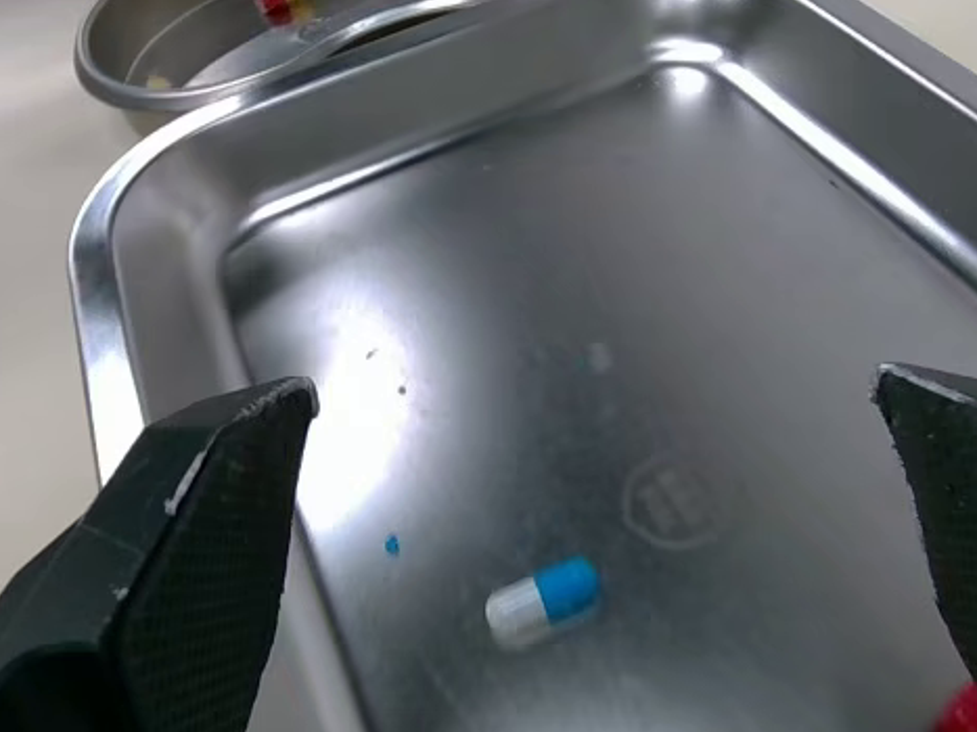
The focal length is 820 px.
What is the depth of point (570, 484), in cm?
16.0
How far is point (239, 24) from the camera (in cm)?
29.2
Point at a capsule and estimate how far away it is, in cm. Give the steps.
Pixel: (561, 592)
Opposite edges: (490, 628), (596, 578)
Size in the image = sqrt((596 - 490)**2 + (628 - 578)**2) = 117 px
True size ~ 2.1 cm
Depth = focal length * true size / size in the image = 820 * 2.1 / 117 = 14.7 cm
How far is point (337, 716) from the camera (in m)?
0.133
